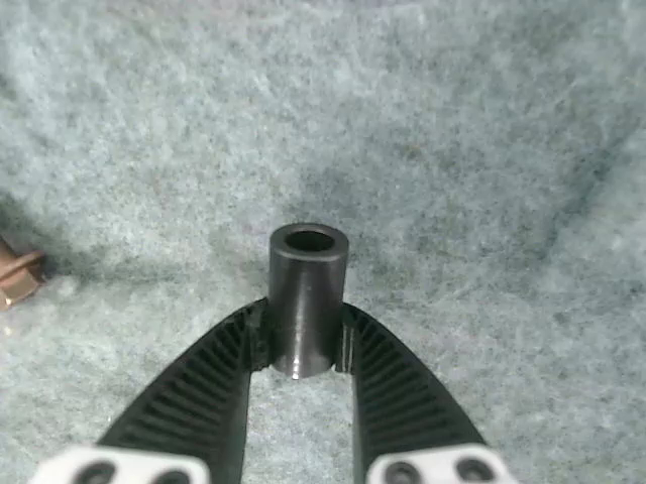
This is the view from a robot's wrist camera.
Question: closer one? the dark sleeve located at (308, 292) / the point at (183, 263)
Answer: dark sleeve located at (308, 292)

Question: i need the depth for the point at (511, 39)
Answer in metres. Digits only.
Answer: 0.116

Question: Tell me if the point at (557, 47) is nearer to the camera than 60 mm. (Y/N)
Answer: N

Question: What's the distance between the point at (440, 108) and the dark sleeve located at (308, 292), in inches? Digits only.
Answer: 2.4

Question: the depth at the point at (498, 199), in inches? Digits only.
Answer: 5.1

